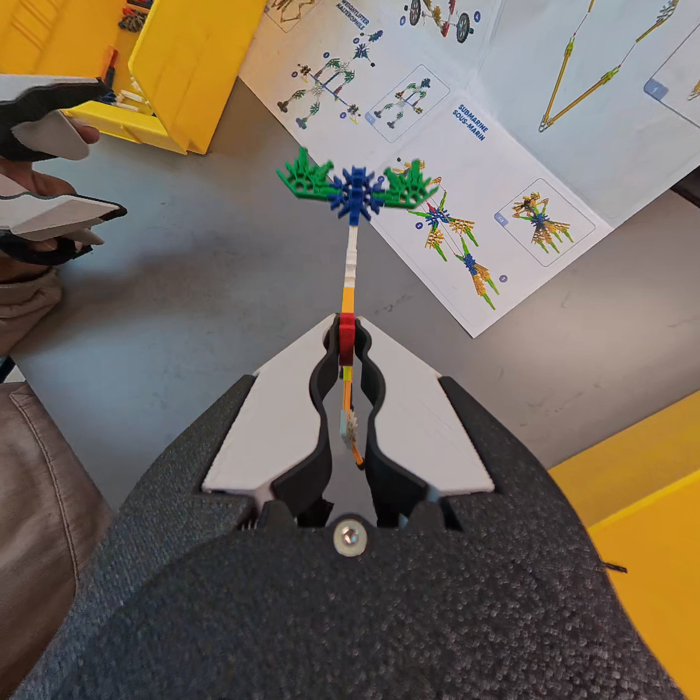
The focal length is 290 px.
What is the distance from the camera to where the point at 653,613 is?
216mm

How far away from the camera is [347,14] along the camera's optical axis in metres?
0.31

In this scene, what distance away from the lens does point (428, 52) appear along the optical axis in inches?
11.31

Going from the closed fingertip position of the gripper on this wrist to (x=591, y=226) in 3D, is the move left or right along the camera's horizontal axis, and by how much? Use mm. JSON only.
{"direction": "right", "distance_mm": 205}

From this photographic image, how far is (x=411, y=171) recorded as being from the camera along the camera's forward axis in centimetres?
14.8

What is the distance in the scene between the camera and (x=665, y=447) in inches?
6.84

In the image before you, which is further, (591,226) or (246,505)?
(591,226)

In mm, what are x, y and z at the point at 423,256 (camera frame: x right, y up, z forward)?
(69, 87, 275)

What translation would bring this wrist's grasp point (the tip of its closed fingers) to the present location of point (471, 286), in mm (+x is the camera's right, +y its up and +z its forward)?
(109, 42, 112)

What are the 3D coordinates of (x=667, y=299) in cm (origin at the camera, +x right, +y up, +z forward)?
(25.4, 4.1, 23.5)

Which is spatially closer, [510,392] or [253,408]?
[253,408]

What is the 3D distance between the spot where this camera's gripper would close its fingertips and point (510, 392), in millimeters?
176

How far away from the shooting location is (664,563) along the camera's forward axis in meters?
0.22

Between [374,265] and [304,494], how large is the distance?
0.800ft

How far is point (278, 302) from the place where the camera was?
0.977ft

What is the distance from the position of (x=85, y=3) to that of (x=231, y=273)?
1.166 feet

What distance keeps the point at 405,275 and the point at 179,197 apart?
27.0 cm

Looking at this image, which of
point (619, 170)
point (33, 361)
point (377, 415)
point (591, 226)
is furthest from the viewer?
point (33, 361)

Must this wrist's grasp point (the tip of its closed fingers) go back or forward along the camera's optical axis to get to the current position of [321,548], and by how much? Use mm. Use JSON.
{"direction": "back", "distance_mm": 102}

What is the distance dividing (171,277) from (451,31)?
0.36 meters

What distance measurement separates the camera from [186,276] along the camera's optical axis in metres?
0.32

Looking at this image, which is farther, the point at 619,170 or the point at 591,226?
the point at 591,226

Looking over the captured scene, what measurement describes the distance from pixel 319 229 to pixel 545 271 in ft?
0.69

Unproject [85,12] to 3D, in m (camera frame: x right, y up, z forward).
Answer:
(-0.300, 0.383, 0.333)

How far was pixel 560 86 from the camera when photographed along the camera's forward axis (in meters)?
0.22

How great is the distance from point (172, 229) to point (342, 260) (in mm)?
202

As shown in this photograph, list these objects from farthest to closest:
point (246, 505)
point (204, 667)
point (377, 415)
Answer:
point (377, 415) → point (246, 505) → point (204, 667)
